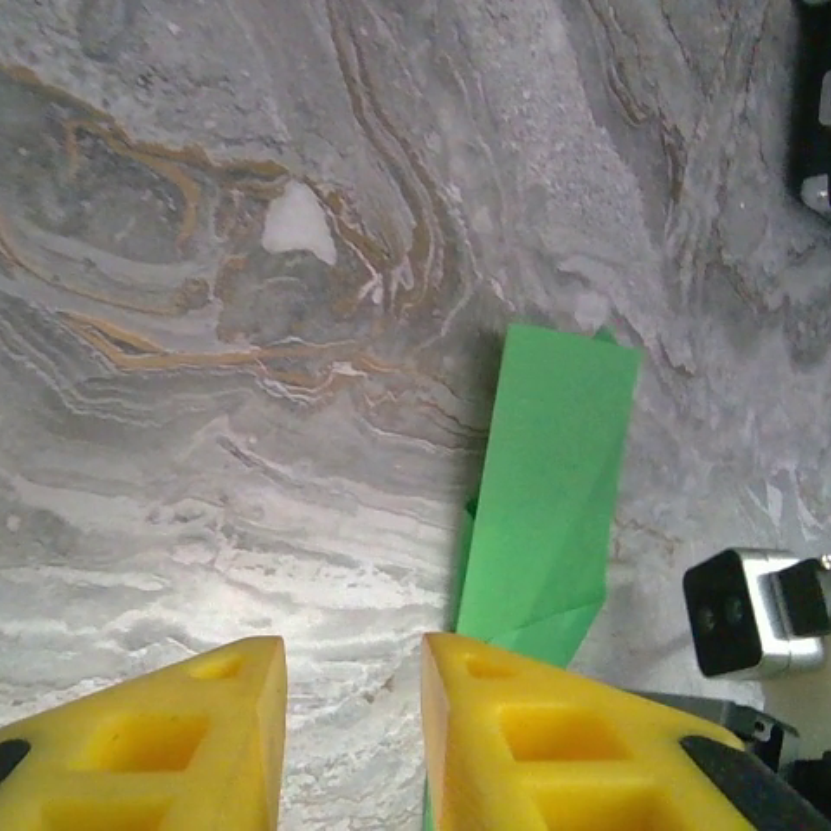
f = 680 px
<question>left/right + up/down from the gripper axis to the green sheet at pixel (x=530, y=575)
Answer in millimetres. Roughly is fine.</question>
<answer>It's 61 mm to the right and 76 mm down in the gripper's frame.</answer>
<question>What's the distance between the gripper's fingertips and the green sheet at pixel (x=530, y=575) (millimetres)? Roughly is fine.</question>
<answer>Looks like 151 mm.</answer>
